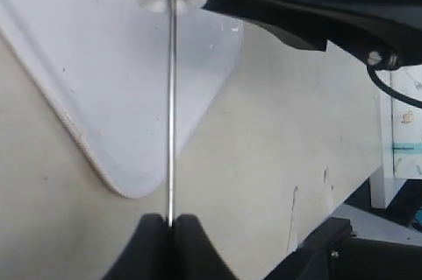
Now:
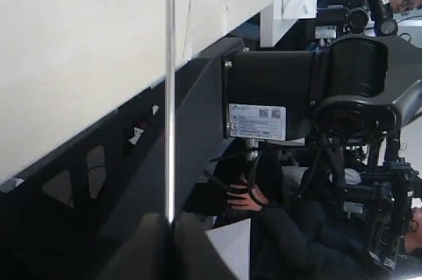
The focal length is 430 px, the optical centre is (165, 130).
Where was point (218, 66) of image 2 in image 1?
[324, 258]
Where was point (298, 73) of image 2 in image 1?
[413, 273]
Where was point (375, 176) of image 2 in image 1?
out of view
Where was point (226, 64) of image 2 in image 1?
[333, 254]
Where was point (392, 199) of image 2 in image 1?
out of view
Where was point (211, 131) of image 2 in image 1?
out of view
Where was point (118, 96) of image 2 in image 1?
out of view
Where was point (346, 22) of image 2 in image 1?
out of view
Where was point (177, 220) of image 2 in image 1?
on the gripper
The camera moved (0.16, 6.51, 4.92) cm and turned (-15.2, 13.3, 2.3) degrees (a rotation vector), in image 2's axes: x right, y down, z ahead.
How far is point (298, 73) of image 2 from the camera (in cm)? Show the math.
In image 1: (413, 273)
Lens distortion: too large to triangulate
Estimated depth ≈ 42.4 cm
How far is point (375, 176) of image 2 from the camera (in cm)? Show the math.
In image 1: out of view, so can't triangulate
Estimated depth ≈ 141.1 cm
